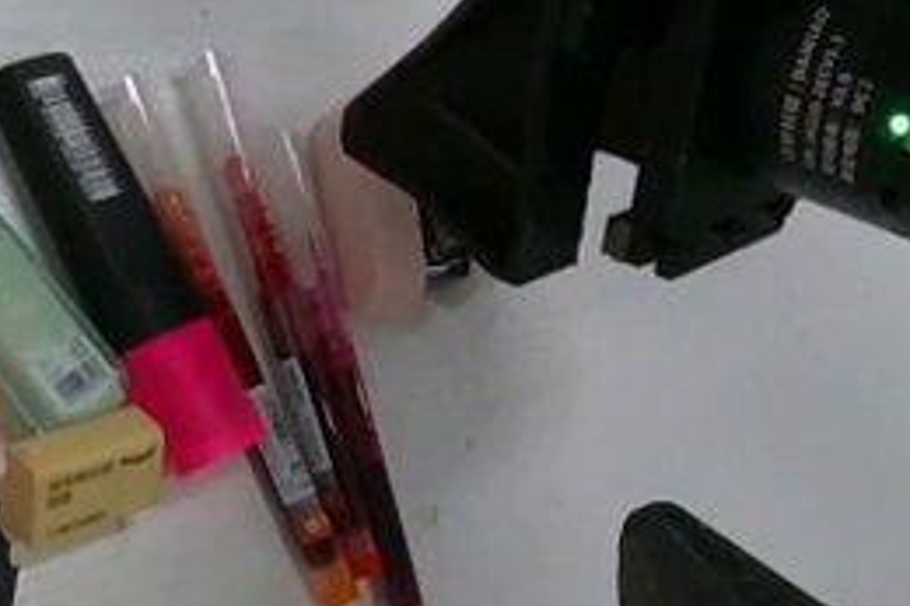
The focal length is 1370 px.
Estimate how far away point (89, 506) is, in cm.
29.5
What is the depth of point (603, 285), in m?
0.430
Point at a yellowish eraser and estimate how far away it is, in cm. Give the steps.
Location: (78, 481)
Edges: (65, 430), (97, 530)
Size in the image = sqrt((97 - 65)**2 + (530 - 430)**2) = 105 px
Physical size ~ 2.4 cm
Depth = focal length * physical size / size in the image = 1370 * 2.4 / 105 = 31.3 cm
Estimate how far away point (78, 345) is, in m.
0.305
